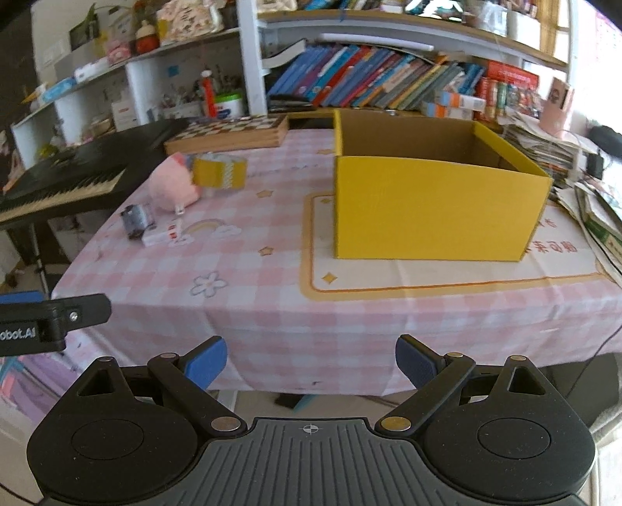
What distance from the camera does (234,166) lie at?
40.6 cm

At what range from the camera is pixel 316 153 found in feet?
1.812

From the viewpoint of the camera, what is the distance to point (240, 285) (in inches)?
11.38

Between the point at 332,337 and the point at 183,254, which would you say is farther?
the point at 183,254

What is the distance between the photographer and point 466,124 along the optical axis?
371 mm

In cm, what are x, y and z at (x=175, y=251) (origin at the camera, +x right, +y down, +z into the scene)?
(-17.3, -2.3, 33.7)

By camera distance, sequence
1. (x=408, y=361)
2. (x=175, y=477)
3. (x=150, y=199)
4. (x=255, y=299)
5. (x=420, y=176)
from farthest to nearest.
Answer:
(x=150, y=199) → (x=255, y=299) → (x=420, y=176) → (x=408, y=361) → (x=175, y=477)

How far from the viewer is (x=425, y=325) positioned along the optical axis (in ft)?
0.864

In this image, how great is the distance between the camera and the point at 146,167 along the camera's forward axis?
54.2 centimetres

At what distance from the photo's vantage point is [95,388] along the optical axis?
0.203 ft

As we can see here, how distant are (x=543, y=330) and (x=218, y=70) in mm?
1071

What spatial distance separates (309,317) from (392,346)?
94 millimetres

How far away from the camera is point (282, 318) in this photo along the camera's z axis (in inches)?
10.60

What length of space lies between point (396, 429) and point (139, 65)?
1.054 m

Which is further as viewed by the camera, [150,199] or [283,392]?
[150,199]

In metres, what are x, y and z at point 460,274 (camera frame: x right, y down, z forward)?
(0.159, 0.006, 0.284)

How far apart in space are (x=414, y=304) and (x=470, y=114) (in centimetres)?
69.6

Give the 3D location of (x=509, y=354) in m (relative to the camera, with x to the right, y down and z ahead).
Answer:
(0.256, 0.110, 0.304)

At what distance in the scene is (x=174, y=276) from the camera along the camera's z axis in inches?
11.92

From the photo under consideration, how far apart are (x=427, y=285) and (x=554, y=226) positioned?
30.2 cm

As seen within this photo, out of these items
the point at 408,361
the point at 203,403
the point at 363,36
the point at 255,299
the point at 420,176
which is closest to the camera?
the point at 203,403

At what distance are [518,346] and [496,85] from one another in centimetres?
77.3

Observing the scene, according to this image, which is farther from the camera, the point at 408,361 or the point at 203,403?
the point at 408,361
